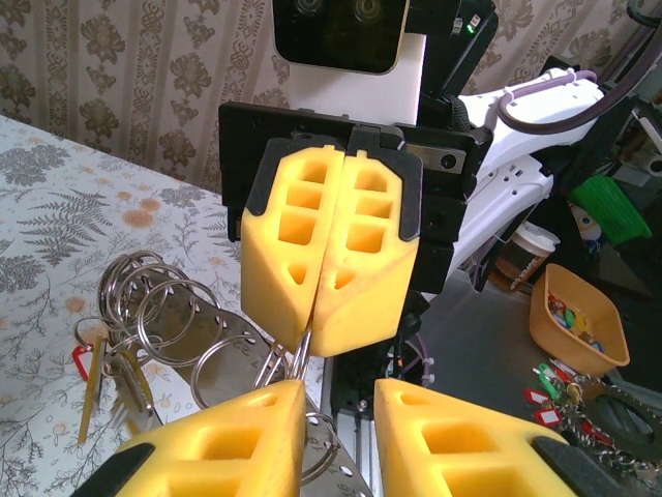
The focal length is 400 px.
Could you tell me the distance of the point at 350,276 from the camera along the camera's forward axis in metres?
0.103

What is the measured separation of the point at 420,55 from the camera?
0.472 ft

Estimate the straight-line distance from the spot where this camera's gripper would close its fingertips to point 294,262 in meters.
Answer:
0.035

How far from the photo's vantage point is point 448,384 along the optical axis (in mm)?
574

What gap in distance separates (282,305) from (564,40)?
0.702m

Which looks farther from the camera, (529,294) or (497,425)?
(529,294)

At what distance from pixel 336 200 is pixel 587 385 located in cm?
73.1

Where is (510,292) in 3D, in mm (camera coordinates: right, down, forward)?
(365, 90, 834)

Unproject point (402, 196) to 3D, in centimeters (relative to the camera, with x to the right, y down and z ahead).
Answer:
(2.1, -1.6, 12.3)

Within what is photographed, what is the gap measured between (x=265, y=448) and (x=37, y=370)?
42.9cm

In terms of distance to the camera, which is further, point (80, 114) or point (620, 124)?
point (80, 114)

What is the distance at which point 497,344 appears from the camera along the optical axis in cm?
68.7

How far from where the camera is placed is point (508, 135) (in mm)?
326

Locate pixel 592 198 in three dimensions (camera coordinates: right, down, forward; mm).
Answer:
(829, -164, 1285)

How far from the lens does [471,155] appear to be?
16.0 centimetres

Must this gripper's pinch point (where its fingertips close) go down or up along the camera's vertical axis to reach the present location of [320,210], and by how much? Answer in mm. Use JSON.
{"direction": "up", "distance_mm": 45}

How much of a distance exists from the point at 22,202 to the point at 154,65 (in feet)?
0.958

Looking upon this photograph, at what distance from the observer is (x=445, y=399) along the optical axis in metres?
0.078

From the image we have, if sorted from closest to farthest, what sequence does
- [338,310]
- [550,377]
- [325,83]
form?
[338,310] → [325,83] → [550,377]

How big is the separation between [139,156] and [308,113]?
27.79 inches

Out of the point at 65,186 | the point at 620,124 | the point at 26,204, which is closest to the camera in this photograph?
the point at 620,124

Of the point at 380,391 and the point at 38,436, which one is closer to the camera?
the point at 380,391

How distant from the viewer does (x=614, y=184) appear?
1243 mm

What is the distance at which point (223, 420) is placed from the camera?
0.072 metres

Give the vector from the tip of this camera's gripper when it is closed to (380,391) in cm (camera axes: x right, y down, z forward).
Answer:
(0.8, -0.3, -0.6)

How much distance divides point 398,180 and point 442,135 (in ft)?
0.148

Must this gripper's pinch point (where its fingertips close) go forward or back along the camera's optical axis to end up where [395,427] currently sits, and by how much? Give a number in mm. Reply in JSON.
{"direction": "back", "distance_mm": 24}
